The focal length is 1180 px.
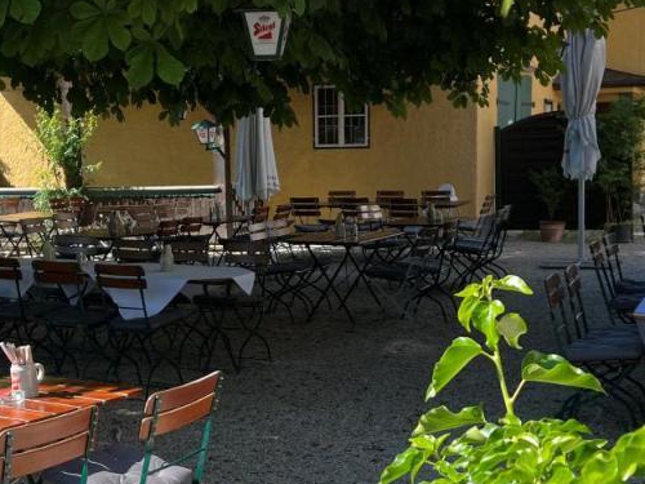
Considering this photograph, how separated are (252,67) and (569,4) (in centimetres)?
262

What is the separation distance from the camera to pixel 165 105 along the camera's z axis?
9.74 meters

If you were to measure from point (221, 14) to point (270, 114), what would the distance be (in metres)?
2.54

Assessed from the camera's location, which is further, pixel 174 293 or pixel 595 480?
pixel 174 293

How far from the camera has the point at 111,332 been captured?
342 inches

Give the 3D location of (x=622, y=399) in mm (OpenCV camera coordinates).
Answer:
(1747, 921, 6980)

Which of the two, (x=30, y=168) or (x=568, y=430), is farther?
(x=30, y=168)

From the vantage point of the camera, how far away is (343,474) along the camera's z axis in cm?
643

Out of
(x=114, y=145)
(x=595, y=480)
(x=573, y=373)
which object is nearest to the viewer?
(x=595, y=480)

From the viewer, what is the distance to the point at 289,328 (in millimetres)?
11059

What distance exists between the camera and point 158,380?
8.78 meters

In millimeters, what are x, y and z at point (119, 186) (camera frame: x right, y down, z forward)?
(-4102, -1116, 23621)

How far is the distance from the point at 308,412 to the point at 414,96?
3.38 m

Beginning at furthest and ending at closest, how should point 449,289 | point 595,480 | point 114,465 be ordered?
point 449,289, point 114,465, point 595,480

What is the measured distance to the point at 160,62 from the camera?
5.48 metres

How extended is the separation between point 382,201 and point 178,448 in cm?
1130

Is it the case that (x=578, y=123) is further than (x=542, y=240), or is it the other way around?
(x=542, y=240)

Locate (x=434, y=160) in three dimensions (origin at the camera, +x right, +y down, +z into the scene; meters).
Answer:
(1.93, -1.41, 20.68)

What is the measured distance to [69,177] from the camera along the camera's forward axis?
875 inches

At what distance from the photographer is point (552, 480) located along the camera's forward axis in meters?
1.45

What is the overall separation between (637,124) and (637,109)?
13.3 inches

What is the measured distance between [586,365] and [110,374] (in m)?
3.62

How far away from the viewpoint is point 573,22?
9.46m
